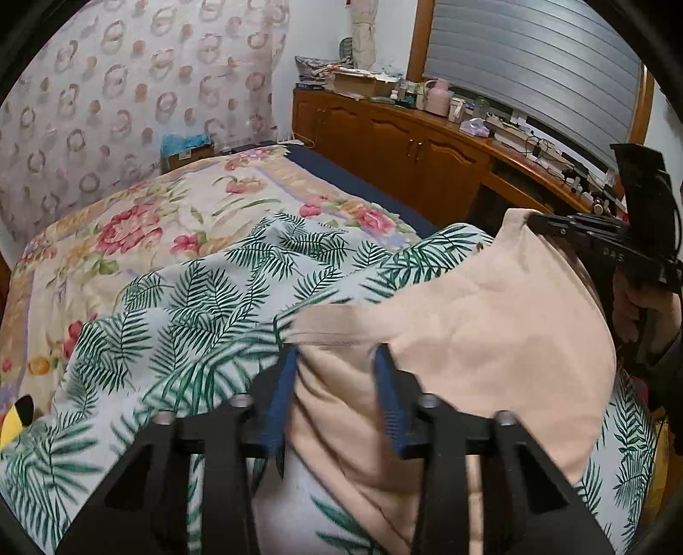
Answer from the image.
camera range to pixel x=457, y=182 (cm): 112
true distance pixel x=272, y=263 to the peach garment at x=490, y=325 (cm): 43
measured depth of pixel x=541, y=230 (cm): 20
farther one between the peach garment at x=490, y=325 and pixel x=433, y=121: pixel x=433, y=121
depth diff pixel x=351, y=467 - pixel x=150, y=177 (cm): -123
